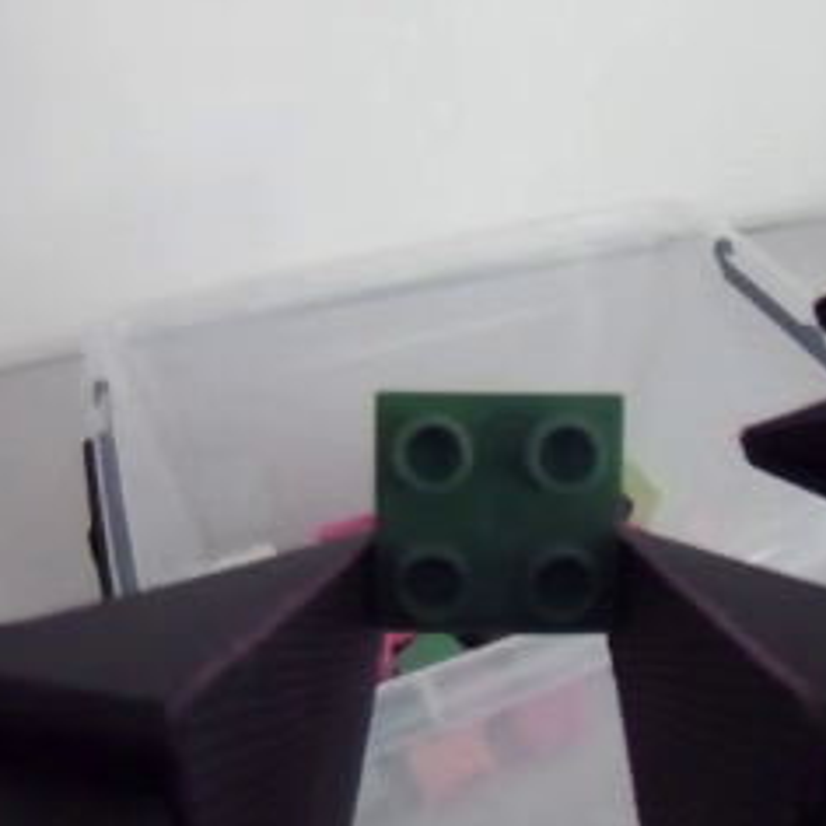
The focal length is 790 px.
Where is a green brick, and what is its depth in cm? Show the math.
Location: (495, 463)
Endpoints: (376, 512), (617, 512)
Apparent size = 617 − 376 = 241 px
Actual size ≈ 3.1 cm
Distance from the camera = focal length × actual size ÷ apparent size = 790 × 3.1 ÷ 241 = 10.2 cm
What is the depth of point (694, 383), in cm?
38.9
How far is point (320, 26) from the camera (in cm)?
47.6
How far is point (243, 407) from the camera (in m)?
0.32
